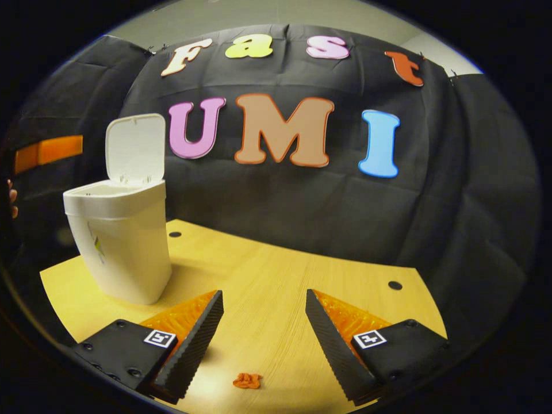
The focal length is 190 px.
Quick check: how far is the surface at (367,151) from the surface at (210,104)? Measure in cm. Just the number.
67.3
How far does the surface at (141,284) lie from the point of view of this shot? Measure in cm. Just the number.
27.8
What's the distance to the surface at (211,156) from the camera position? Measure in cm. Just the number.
74.7
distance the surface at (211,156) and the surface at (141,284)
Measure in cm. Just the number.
63.0
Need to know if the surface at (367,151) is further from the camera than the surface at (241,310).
Yep
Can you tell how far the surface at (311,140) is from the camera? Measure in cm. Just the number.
65.4
